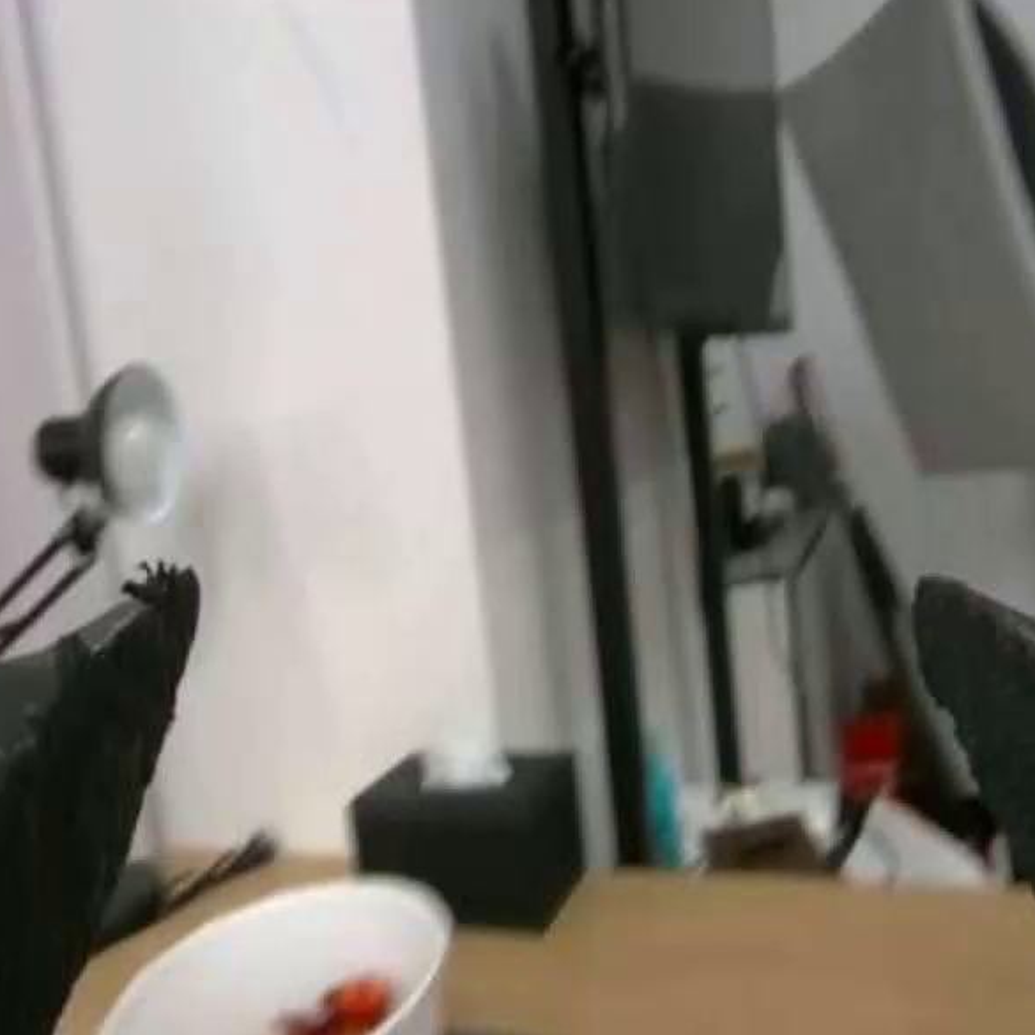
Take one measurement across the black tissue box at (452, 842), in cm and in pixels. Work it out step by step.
True span ≈ 22.0 cm
Endpoints: (356, 842), (581, 842)
Span in the image = 581 - 356 = 225 px
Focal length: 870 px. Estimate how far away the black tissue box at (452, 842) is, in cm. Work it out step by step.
Distance from the camera = focal length · true span / span in the image = 870 · 22.0 / 225 = 85.1 cm
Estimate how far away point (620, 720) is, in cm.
100.7
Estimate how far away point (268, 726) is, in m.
1.060
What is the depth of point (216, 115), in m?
0.967
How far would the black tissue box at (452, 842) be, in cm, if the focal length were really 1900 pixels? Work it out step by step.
Distance from the camera = focal length · true span / span in the image = 1900 · 22.0 / 225 = 185.8 cm
